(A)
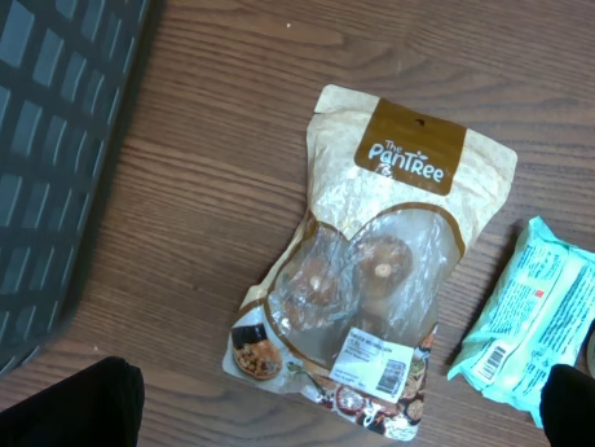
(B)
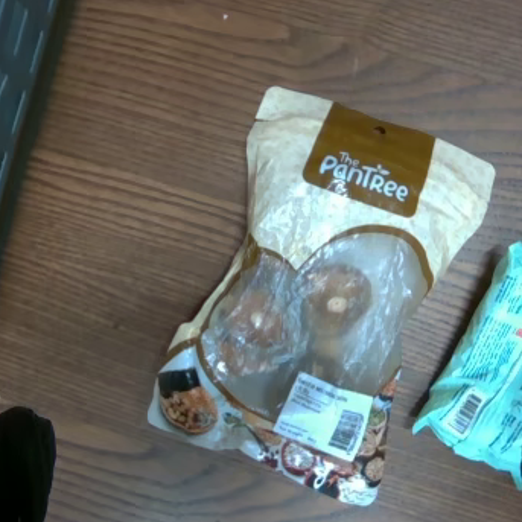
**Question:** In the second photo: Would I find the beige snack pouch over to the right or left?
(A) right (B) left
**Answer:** A

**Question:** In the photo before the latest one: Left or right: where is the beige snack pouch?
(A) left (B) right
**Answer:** B

